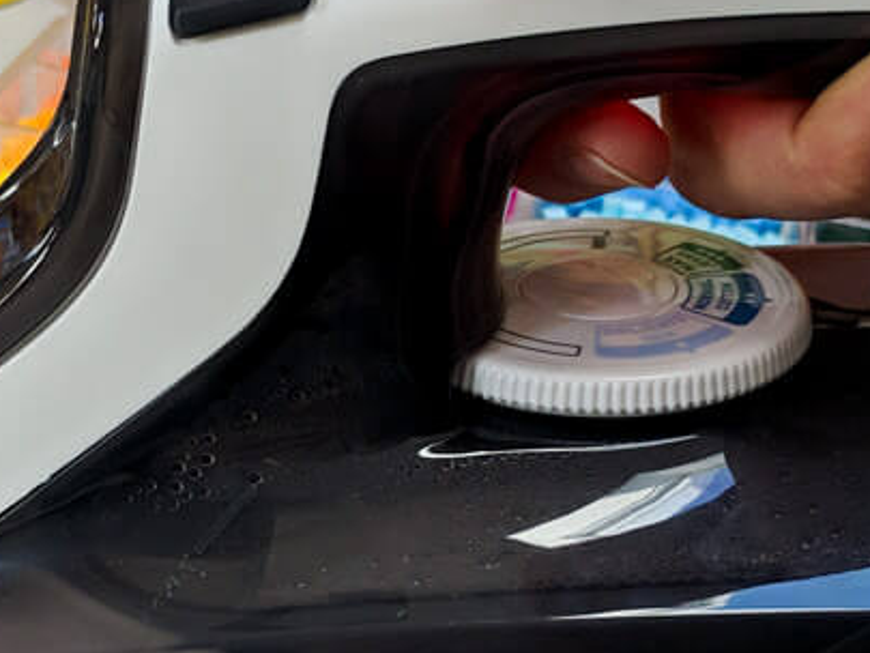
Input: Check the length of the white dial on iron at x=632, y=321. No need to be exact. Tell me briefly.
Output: 5 centimeters or so.
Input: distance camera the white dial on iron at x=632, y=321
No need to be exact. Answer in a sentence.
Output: It's 42 centimeters away.
